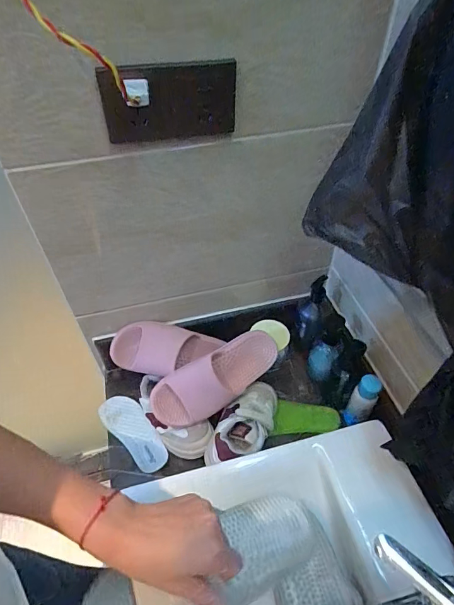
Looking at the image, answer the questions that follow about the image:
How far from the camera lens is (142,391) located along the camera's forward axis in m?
0.72

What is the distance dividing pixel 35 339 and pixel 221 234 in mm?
374

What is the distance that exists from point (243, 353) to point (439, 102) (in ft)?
1.49

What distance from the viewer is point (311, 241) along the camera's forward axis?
671 millimetres

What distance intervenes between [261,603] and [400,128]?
24.23 inches

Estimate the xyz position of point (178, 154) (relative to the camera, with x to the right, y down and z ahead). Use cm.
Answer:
(-6.3, -19.2, 48.9)

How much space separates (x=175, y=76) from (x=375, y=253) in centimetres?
29.9

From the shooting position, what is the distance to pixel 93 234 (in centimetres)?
55.5

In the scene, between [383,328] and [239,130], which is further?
[383,328]

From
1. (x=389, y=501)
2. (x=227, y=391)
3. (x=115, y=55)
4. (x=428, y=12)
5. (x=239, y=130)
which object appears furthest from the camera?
(x=227, y=391)

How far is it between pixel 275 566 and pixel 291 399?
35.2 centimetres

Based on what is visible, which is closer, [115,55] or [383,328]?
[115,55]

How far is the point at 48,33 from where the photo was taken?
1.034 ft

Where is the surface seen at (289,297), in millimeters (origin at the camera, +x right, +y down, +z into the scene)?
(128, -11, 773)

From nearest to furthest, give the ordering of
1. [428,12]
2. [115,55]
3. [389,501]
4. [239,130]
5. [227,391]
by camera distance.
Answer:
[428,12]
[115,55]
[239,130]
[389,501]
[227,391]

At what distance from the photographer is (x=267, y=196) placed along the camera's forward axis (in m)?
0.58

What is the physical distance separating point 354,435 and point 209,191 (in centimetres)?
42.7

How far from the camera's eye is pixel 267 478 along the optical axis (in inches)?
21.51

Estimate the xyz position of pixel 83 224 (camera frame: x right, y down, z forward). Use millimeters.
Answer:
(-204, -111, 536)

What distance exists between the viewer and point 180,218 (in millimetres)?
571

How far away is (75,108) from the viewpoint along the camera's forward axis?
40.8cm

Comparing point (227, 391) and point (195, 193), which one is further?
point (227, 391)

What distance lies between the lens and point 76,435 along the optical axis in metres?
0.73
